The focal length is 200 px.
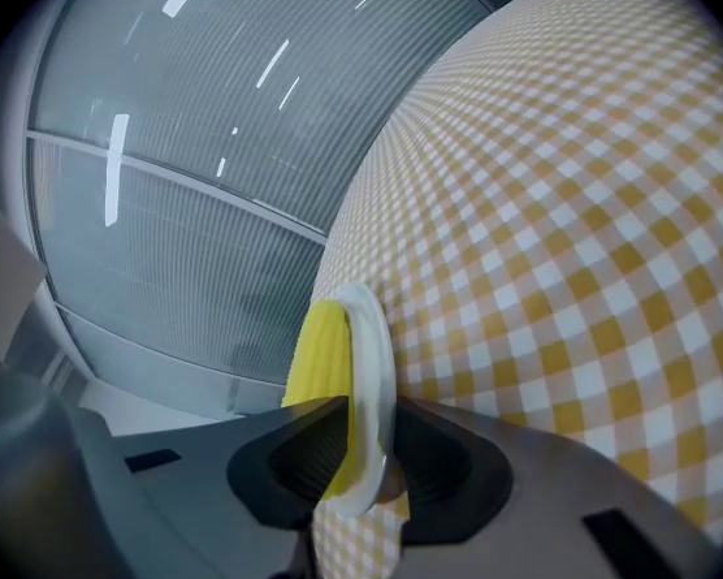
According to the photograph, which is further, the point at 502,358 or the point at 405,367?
the point at 405,367

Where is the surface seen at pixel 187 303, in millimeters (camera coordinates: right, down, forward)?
(-795, 53, 738)

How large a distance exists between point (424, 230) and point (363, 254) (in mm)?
94

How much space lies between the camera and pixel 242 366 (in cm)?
104.2

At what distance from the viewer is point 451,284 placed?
99mm

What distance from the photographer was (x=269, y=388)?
4.000 ft

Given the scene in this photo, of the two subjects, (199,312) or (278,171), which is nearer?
(278,171)

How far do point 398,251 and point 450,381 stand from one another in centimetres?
10.8

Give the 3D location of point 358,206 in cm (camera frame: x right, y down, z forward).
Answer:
(-0.6, -13.9, 31.7)

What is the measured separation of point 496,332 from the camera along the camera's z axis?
2.74 inches

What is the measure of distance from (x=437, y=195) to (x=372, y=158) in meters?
0.31

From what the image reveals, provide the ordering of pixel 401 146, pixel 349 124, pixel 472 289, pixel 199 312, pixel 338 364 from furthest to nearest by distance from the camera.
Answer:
pixel 199 312, pixel 349 124, pixel 401 146, pixel 338 364, pixel 472 289

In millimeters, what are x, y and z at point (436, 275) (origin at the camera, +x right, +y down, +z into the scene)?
(44, -9, 112)

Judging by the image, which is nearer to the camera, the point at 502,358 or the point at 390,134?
the point at 502,358

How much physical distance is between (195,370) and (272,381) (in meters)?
0.52

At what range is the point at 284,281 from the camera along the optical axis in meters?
0.78

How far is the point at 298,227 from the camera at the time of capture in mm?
653

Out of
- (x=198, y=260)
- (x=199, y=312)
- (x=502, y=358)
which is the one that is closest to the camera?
(x=502, y=358)

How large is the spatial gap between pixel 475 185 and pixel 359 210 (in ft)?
0.70

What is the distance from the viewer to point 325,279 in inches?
12.61

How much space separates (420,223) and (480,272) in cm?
7.4

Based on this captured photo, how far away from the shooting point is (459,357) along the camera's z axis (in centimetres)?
8.0

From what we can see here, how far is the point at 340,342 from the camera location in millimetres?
130
